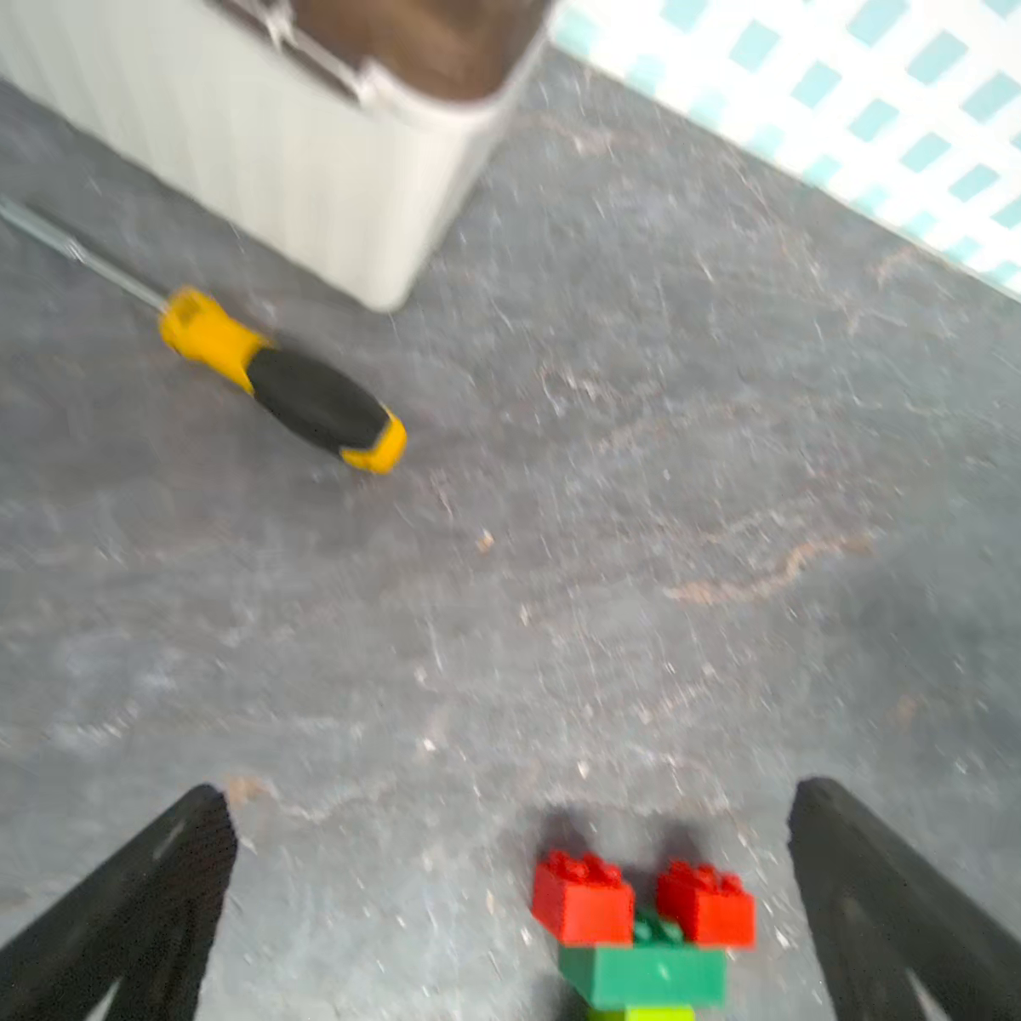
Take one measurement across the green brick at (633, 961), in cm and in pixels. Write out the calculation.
Actual span ≈ 7.1 cm
Opposite edges: (559, 964), (726, 958)
Span in pixels = sqrt((726 - 559)^2 + (964 - 958)^2) = 167 px
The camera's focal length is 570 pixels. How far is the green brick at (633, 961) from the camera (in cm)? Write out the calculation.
Distance = focal length * actual span / span in pixels = 570 * 7.1 / 167 = 24.2 cm
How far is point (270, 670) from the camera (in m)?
0.235
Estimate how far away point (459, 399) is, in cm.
29.8
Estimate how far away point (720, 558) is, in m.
0.335
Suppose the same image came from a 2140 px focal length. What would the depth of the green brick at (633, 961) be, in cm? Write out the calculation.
Distance = focal length * actual span / span in pixels = 2140 * 7.1 / 167 = 91.0 cm
